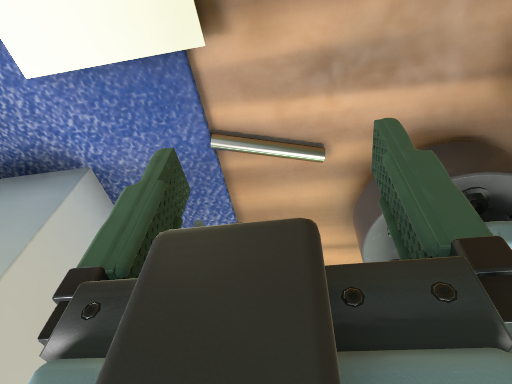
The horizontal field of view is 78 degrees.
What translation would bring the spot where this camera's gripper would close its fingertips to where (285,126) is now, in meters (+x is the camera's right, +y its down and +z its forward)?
(0.017, -0.040, 0.116)

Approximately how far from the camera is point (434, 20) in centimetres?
21.6

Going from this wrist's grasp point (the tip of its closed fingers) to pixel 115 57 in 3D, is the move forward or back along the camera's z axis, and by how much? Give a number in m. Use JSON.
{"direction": "forward", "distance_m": 0.064}

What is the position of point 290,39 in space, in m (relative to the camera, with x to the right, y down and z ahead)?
(0.025, -0.111, 0.228)

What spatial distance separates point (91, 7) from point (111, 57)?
0.101ft

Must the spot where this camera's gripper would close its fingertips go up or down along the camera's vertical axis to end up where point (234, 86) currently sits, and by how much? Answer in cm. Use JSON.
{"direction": "up", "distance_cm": 6.8}

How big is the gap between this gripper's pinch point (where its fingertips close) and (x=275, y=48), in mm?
117

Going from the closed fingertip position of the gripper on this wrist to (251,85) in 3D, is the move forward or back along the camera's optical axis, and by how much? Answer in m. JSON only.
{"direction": "forward", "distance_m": 0.094}

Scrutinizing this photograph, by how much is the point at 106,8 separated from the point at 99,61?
0.119 feet

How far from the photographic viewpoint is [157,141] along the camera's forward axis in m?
0.280

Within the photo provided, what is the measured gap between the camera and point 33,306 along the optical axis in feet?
0.741

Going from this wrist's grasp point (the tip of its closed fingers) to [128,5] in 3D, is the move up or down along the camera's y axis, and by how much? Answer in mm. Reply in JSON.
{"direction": "up", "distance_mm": 102}

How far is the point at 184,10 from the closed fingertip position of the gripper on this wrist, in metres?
0.120

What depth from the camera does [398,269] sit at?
0.226 ft

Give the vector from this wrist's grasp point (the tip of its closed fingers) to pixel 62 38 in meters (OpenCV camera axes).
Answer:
(-0.141, -0.088, 0.057)

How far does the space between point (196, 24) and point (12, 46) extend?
0.133 meters

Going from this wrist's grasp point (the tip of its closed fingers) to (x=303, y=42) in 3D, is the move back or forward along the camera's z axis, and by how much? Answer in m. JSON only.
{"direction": "forward", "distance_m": 0.072}

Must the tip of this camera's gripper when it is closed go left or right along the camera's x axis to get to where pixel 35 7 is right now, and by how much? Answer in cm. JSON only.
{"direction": "left", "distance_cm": 15.1}

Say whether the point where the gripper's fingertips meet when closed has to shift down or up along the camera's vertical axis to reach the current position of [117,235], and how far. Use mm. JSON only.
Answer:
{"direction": "down", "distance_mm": 32}

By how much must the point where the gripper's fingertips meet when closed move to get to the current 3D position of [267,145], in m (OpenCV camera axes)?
(0.001, -0.023, 0.116)
